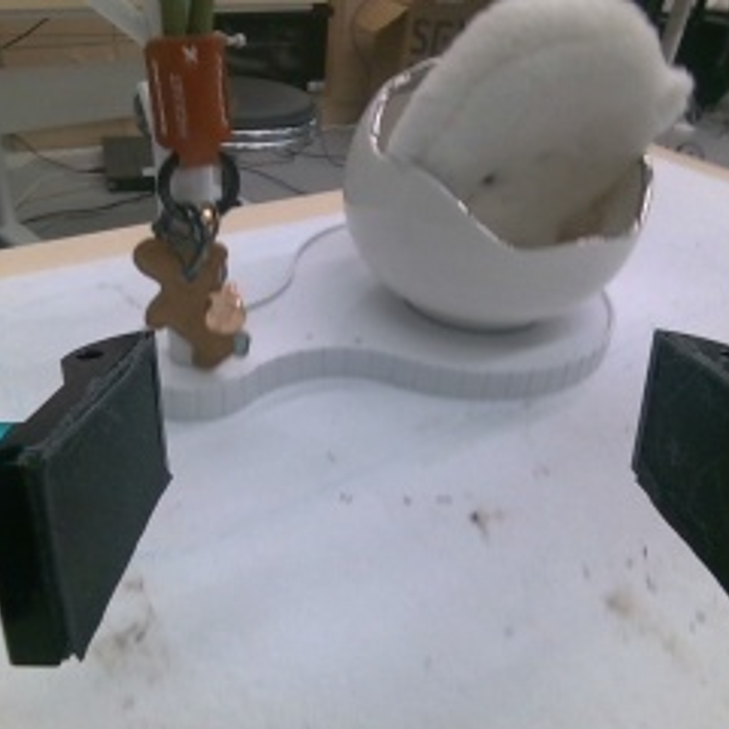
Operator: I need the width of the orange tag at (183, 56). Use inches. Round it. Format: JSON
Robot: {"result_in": 1}
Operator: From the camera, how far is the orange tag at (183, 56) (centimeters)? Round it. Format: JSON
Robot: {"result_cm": 20}
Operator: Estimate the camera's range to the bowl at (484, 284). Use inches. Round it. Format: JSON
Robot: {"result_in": 11}
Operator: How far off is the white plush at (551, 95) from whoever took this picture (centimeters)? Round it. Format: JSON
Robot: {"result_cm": 24}
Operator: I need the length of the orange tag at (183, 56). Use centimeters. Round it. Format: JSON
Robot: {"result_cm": 4}
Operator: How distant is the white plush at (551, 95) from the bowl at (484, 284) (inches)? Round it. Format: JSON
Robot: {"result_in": 3}
